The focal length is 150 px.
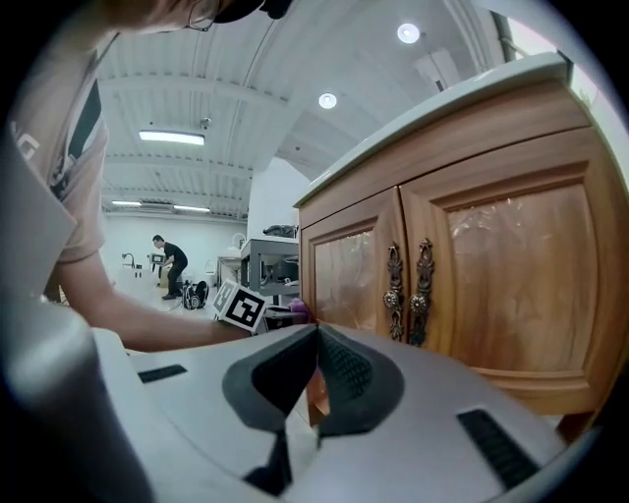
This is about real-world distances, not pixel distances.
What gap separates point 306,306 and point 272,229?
2.35 metres

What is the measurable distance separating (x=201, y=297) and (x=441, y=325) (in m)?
2.67

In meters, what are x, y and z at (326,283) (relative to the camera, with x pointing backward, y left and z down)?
(-0.318, -0.018, 0.068)

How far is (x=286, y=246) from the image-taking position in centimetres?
98.5

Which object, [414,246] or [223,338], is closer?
[414,246]

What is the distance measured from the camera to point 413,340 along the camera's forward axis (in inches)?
5.96

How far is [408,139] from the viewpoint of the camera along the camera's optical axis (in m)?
0.16

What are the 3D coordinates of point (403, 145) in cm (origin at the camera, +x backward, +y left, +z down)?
(-16.9, -12.3, -15.4)

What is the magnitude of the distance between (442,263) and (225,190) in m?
5.04

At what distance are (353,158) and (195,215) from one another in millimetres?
5927

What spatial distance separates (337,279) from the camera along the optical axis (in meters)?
0.29

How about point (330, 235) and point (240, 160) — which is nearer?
point (330, 235)

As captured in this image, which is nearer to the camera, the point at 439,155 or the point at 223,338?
the point at 439,155

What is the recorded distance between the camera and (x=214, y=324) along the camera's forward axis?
8.58 inches

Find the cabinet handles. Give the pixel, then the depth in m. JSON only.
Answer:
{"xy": [419, 302], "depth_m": 0.139}

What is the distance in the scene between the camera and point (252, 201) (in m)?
2.87

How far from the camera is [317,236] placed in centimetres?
34.3

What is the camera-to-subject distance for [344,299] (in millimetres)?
272
